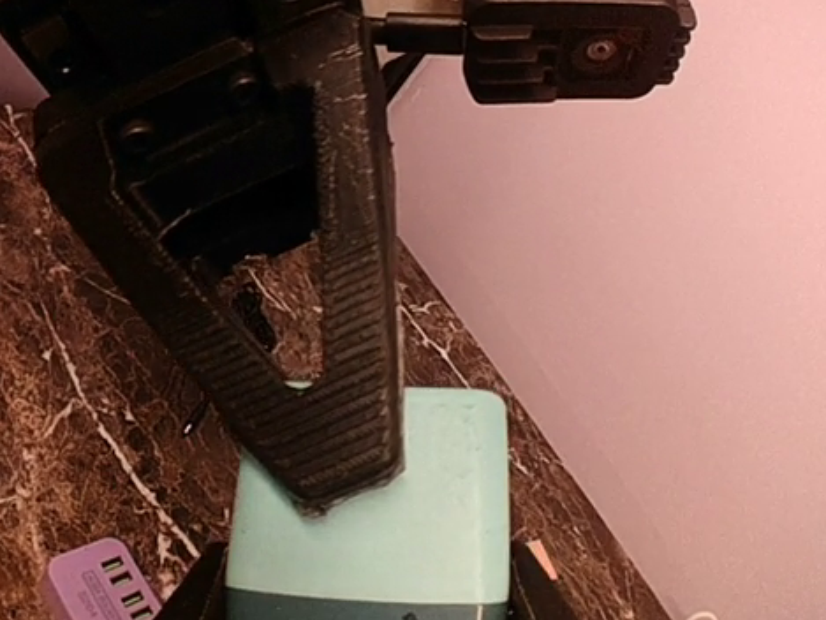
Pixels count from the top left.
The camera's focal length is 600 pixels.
If a visual-servo error is the teal plug's pixel position minus the purple power strip's, does the x part of that error point right or left?
right

If you swept your gaze across the photo from one side edge to the other, which edge, right or left, should you start from to reach the purple power strip as late as possible?
right

If a portrait-mode effect kept the foreground crisp and blurred the background, which of the purple power strip or the teal plug would end up sharper?
the teal plug

